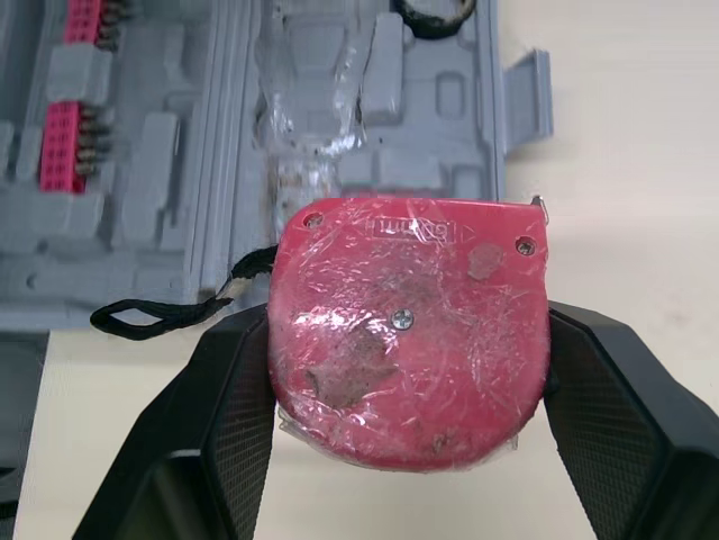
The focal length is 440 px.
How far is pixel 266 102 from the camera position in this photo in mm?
214

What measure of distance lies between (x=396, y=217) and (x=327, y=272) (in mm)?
19

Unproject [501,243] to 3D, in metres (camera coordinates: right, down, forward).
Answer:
(0.029, -0.006, 0.091)

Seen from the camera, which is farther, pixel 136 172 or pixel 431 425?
pixel 136 172

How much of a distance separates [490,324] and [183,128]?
18.4 cm

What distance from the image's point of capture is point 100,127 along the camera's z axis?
21.5cm

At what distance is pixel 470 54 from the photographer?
0.213 metres

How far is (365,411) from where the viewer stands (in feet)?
0.268

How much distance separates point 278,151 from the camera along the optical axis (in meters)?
0.208

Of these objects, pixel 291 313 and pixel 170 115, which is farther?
pixel 170 115

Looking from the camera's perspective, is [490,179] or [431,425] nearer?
[431,425]

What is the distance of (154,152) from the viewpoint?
8.01 inches

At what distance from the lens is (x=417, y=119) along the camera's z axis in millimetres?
208

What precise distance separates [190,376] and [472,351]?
0.166 ft

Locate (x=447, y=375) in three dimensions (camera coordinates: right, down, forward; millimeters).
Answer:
(16, 19, 83)

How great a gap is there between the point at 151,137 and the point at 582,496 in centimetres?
21.6

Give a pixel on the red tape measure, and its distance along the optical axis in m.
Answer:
(409, 332), 0.086 m

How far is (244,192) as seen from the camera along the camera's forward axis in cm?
20.3
